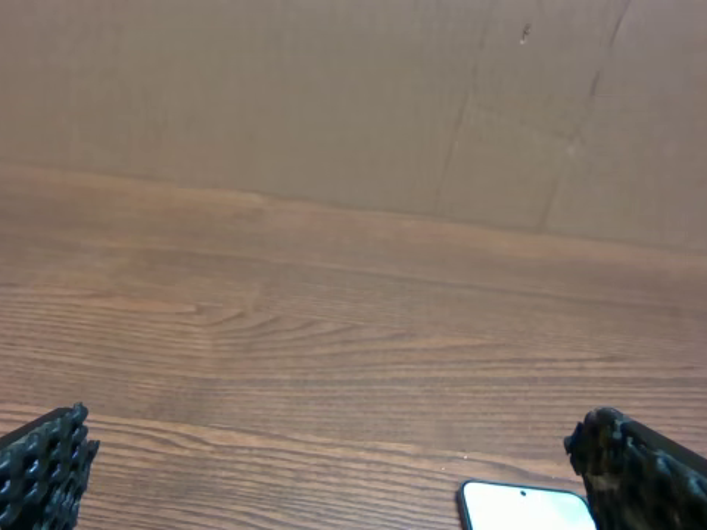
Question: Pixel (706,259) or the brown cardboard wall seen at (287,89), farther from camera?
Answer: Pixel (706,259)

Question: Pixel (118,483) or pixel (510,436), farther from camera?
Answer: Pixel (510,436)

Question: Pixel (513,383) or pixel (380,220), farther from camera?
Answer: Pixel (380,220)

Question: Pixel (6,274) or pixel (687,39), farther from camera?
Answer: Pixel (687,39)

